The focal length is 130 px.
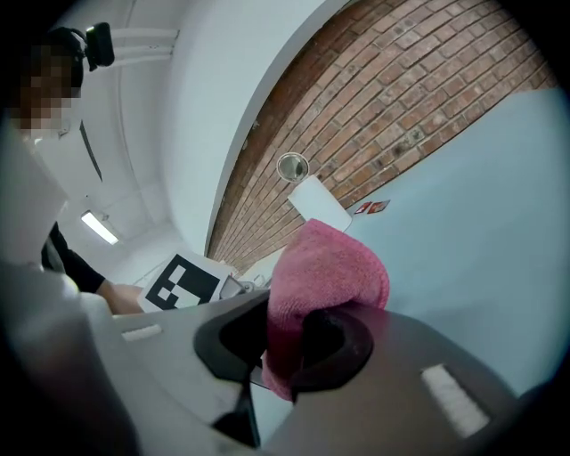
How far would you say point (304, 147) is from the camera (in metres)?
0.580

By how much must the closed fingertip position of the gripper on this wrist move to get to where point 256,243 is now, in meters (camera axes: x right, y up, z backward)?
(-0.302, -0.132, -1.164)

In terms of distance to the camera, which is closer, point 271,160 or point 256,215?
point 271,160

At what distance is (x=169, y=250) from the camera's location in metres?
2.876

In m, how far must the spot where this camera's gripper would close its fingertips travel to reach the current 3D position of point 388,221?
0.304

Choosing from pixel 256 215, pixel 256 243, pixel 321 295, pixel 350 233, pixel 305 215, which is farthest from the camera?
pixel 256 243

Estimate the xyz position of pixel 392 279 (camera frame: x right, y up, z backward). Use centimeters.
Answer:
(15.0, -7.9, -15.6)

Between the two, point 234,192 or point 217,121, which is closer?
point 217,121

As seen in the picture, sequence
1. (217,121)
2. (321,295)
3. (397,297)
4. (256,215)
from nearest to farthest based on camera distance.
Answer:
(321,295) < (397,297) < (217,121) < (256,215)

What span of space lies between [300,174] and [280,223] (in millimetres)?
470

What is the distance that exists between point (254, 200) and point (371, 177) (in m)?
0.768

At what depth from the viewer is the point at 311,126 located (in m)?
0.510

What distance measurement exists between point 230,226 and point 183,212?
44.10 inches

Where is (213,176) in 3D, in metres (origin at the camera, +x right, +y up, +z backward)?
(-0.550, 0.352, -0.882)

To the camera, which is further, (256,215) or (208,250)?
(208,250)

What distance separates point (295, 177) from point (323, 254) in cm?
49.6

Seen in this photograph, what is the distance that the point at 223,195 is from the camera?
1.096 meters

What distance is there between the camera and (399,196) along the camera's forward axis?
0.315 meters

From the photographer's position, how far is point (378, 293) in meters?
0.081

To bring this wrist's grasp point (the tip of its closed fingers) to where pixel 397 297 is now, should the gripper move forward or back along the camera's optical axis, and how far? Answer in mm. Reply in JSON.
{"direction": "forward", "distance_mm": 21}

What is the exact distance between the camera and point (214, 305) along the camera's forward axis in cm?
6.5

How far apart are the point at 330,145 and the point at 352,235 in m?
0.401

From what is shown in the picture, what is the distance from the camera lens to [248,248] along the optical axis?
1.434 meters

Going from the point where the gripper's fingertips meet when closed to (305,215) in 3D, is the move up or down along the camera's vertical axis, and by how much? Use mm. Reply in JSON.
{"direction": "up", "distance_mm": 86}

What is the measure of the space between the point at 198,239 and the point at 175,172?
115.9 cm

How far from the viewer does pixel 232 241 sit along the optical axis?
5.180ft

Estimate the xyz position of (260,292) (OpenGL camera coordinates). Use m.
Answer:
(-0.021, -0.052, -0.094)
